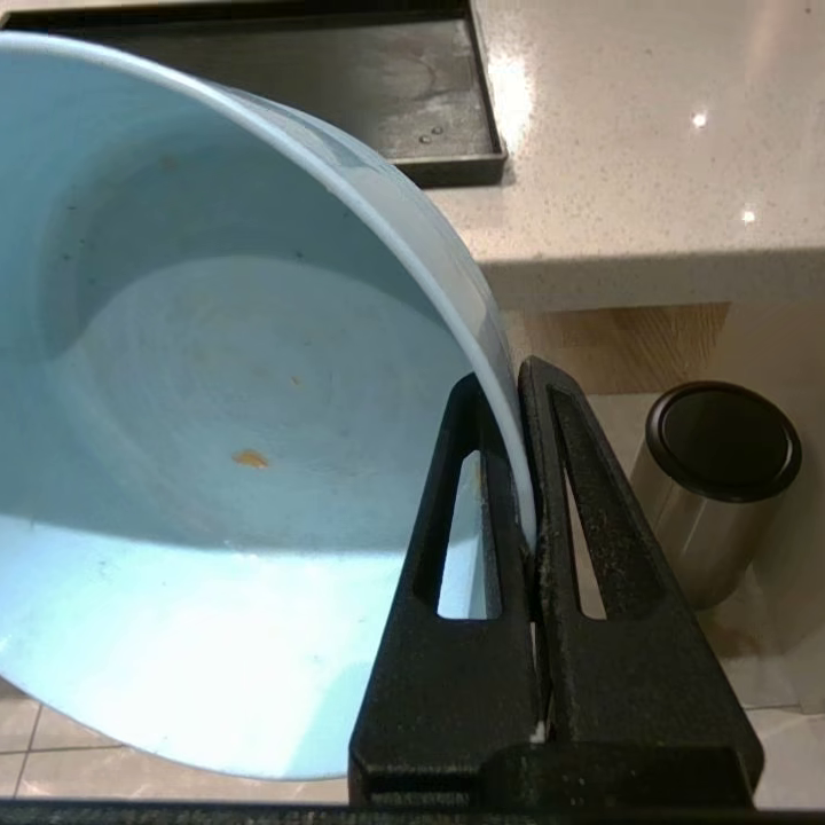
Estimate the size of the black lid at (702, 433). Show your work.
True size ≈ 20.2 cm
Edge pixels: (648, 414), (798, 469)
Apparent size = √((798 − 648)² + (469 − 414)²) = 160 px
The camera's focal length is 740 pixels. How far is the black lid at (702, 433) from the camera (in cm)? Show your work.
Distance from the camera = focal length × true size ÷ apparent size = 740 × 20.2 ÷ 160 = 93.4 cm
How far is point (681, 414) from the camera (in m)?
1.01
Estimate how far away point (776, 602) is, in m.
1.11
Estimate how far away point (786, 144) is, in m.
0.46
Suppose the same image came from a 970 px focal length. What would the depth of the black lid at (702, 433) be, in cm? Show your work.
Distance from the camera = focal length × true size ÷ apparent size = 970 × 20.2 ÷ 160 = 122.5 cm
